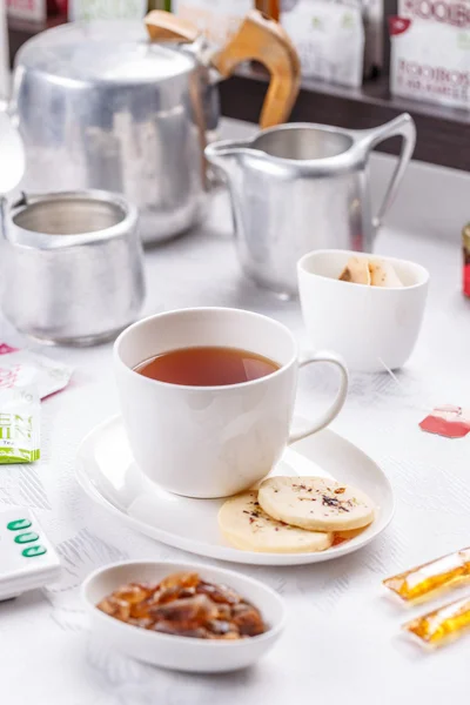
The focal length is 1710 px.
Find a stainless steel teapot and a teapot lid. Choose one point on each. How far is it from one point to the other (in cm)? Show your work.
Stainless steel teapot: pixel (136, 109), depth ≈ 114.6 cm
Teapot lid: pixel (102, 53), depth ≈ 117.3 cm
Gap across the image ≈ 4.9 cm
Depth gap = 117.3 - 114.6 = 2.7 cm
Distance = sqrt(gap across the image^2 + depth gap^2) = sqrt(4.9^2 + 2.7^2) = 5.6 cm
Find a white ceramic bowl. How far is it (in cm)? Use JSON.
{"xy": [181, 645], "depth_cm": 75.8}
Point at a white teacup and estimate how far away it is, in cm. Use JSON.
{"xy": [213, 414], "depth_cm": 84.8}
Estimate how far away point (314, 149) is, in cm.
115.5
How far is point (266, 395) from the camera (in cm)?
85.6
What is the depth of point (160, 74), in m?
1.157
